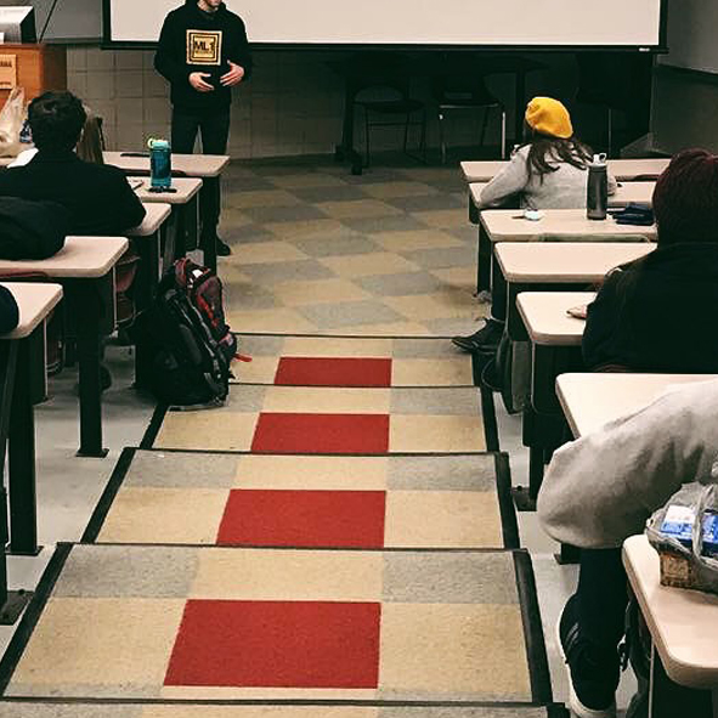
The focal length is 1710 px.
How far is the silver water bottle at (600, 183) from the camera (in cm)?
594.1
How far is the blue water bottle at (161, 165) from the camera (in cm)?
664.1
